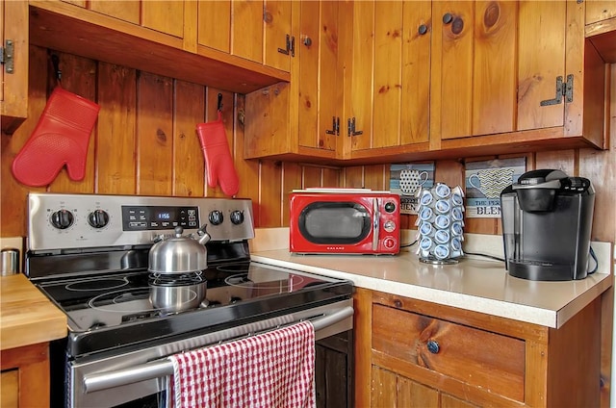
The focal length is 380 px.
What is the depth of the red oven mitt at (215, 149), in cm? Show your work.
Edges: (207, 122), (226, 196)
Actual size ≈ 30.9 cm
Size in pixels = √((226 − 207)² + (196 − 122)²) = 76 px
Depth = focal length × actual size / size in pixels = 380 × 30.9 / 76 = 154.5 cm
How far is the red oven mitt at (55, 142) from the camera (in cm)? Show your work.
Edges: (77, 94), (34, 187)
Actual size ≈ 31.2 cm
Size in pixels = √((77 − 34)² + (187 − 94)²) = 102 px
Depth = focal length × actual size / size in pixels = 380 × 31.2 / 102 = 116.2 cm
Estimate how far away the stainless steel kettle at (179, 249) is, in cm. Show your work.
Edges: (148, 252), (207, 252)
Actual size ≈ 15.6 cm
Size in pixels = 207 − 148 = 59 px
Depth = focal length × actual size / size in pixels = 380 × 15.6 / 59 = 100.5 cm
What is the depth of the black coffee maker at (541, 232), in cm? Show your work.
Edges: (547, 169), (547, 280)
Actual size ≈ 31.9 cm
Size in pixels = 280 − 169 = 111 px
Depth = focal length × actual size / size in pixels = 380 × 31.9 / 111 = 109.2 cm
